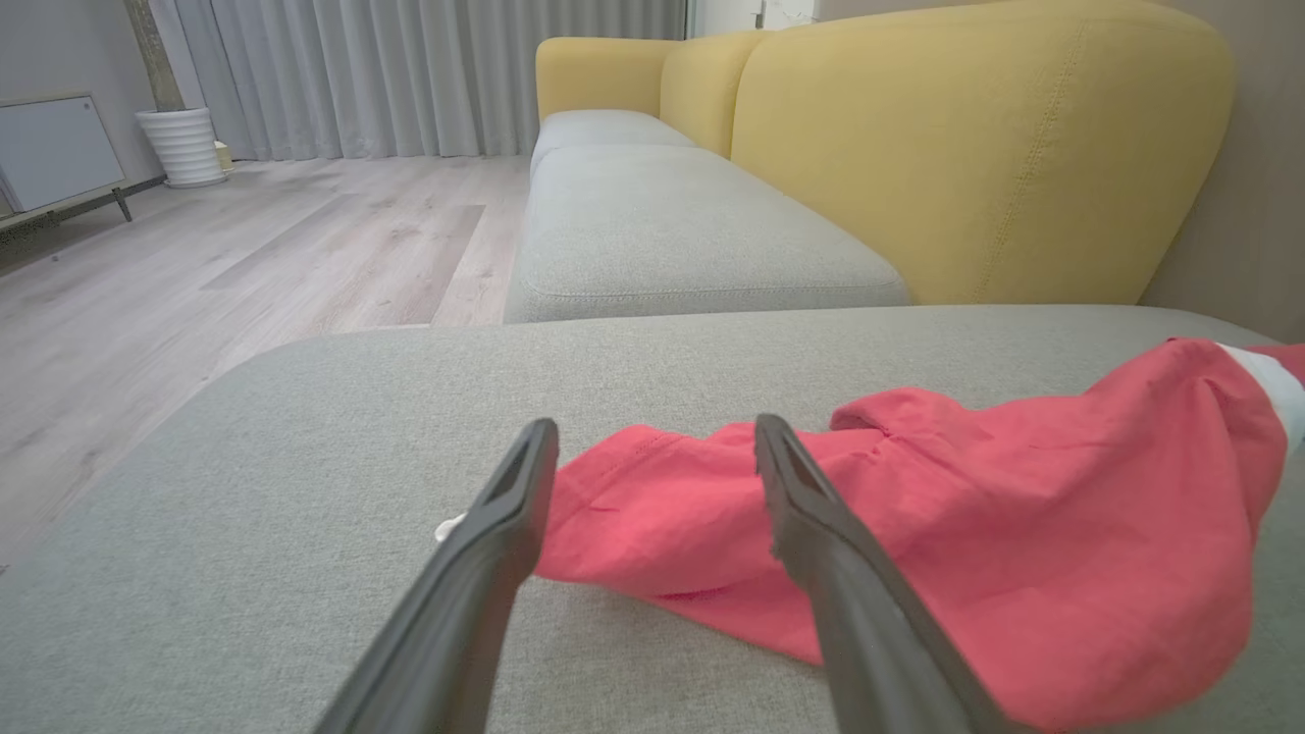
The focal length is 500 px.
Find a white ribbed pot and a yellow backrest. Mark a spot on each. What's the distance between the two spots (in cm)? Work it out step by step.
White ribbed pot: pixel (178, 130), depth ≈ 240.0 cm
Yellow backrest: pixel (994, 134), depth ≈ 59.6 cm
Gap across the image ≈ 300.5 cm
Depth gap = 240.0 - 59.6 = 180.4 cm
Total distance = √(gap across the image² + depth gap²) = √(300.5² + 180.4²) = 350.5 cm
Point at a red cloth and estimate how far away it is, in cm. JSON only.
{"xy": [1062, 511], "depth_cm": 20.3}
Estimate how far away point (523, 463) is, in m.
0.089
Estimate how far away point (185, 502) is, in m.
0.267
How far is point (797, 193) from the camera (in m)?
1.110
